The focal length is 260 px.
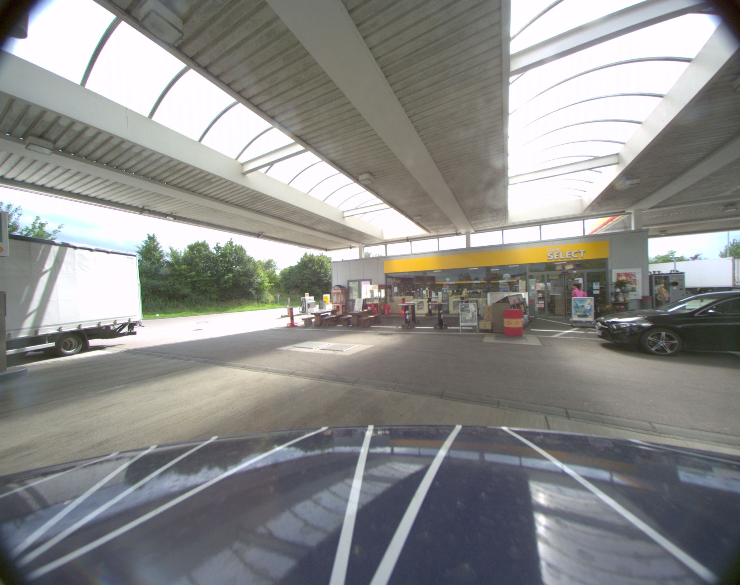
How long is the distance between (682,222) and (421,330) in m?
15.9

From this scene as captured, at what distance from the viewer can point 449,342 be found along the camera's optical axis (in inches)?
349

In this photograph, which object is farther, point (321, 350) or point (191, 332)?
point (191, 332)

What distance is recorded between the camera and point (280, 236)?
14.5 metres

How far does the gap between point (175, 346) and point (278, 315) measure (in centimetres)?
1429

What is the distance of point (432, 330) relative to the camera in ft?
38.3

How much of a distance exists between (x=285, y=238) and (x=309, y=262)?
88.3 ft

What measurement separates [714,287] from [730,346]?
3452 centimetres

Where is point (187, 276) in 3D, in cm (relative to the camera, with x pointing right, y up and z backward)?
(-1957, 199, -2760)

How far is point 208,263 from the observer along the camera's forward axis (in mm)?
30464

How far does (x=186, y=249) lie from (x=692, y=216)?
3891 centimetres

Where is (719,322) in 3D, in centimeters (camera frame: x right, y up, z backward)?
(720, -55, -538)

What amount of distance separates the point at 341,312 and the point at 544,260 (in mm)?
12313

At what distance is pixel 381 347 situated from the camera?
856cm

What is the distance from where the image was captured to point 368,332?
39.4 ft

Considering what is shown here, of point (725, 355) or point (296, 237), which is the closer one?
point (725, 355)

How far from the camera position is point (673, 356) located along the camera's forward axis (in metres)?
5.83

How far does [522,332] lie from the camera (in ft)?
28.4

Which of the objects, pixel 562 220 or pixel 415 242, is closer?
pixel 562 220

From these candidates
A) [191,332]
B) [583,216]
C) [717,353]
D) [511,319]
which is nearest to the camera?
[717,353]

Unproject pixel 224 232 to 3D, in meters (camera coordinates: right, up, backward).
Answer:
(-7.24, 3.08, -12.77)

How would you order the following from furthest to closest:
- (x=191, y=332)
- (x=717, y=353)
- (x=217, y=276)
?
1. (x=217, y=276)
2. (x=191, y=332)
3. (x=717, y=353)

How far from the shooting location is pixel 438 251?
16103 millimetres
